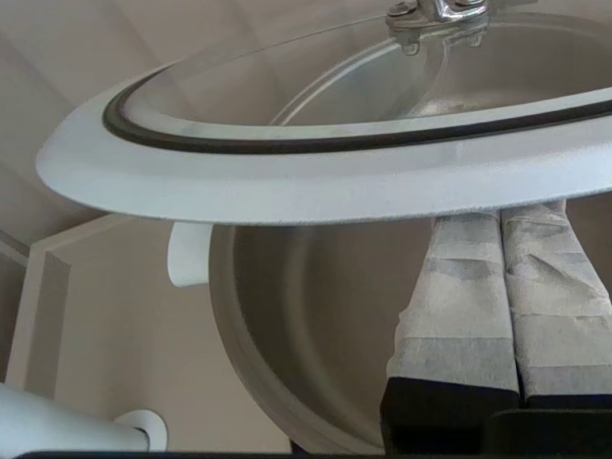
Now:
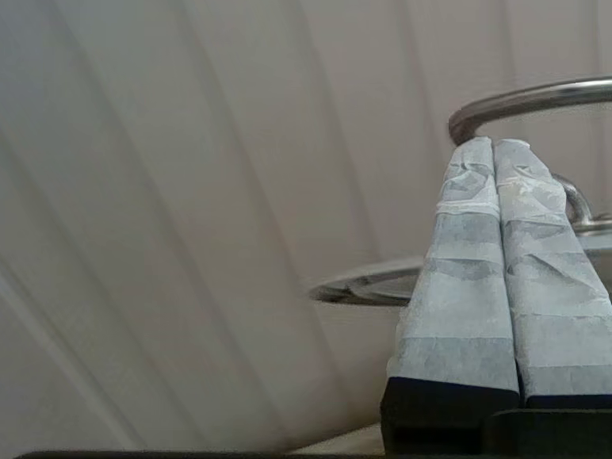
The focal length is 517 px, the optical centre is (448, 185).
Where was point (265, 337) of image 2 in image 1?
[71, 56]
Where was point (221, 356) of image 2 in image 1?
[15, 84]
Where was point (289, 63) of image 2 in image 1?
out of view
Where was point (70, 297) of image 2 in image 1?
out of view
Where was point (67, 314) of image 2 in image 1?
out of view
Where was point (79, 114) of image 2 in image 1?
out of view
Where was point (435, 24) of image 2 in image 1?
out of view
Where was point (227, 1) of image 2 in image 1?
out of view
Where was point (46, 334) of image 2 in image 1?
out of view
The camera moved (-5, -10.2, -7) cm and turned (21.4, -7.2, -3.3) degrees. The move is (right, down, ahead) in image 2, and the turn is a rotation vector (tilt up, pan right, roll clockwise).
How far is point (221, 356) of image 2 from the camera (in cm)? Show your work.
In image 1: (15, 84)
Lens distortion: small
With the camera's turn undone = (15, 84) rotated by (-21.4, 7.2, 3.3) degrees = (119, 259)
Parallax in x = 119 - 221 = -102 px
Pixels from centre = 119 - 448 = -329 px
Depth = (focal length * move right - pixels from centre * move ahead) / parallax = (517 * (-5) - (-329) * (-7)) / (-102) = (-2585 - 2303) / (-102) = -4888 / (-102) = 47.9 cm
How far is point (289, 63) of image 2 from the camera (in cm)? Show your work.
In image 1: out of view, so can't triangulate
Depth by eye: about 37.2 cm
